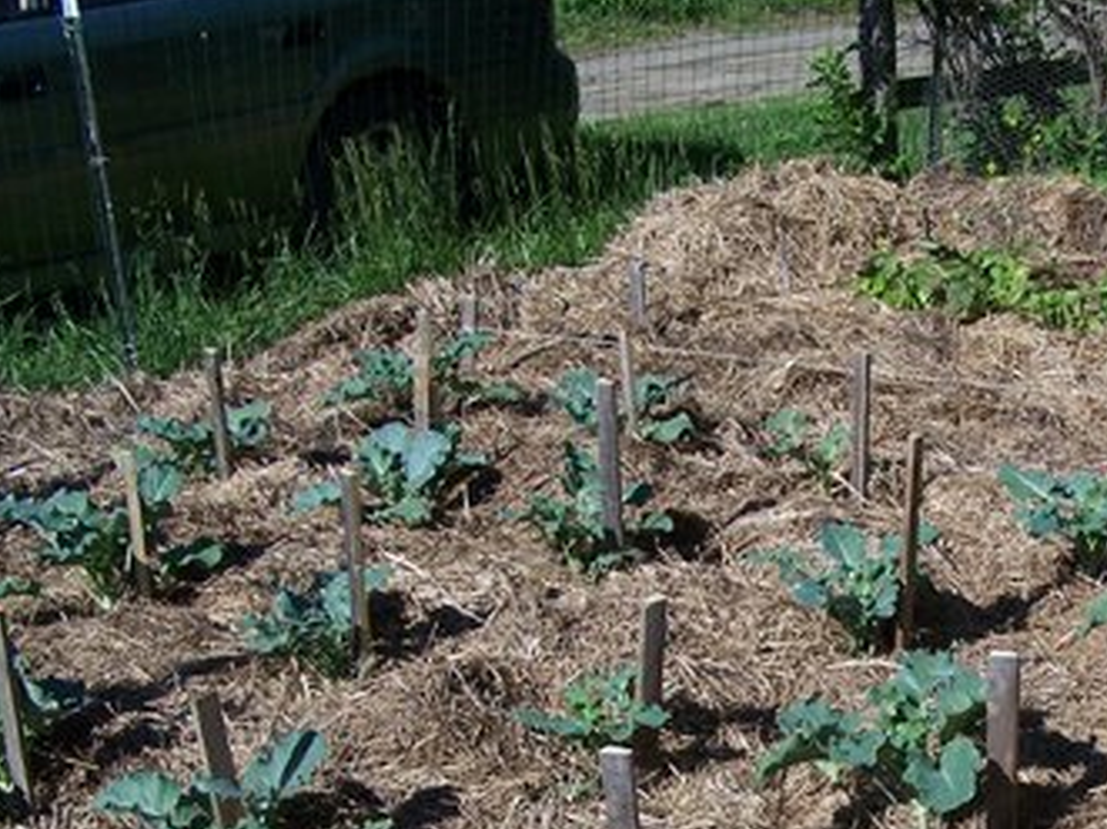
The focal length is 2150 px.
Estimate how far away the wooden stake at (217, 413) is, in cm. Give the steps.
Opposite edges: (211, 348), (225, 478)
Real size ≈ 39.1 cm
Size in pixels = sqrt((225 - 211)^2 + (478 - 348)^2) = 131 px
Distance = focal length * real size / size in pixels = 2150 * 39.1 / 131 = 641.7 cm
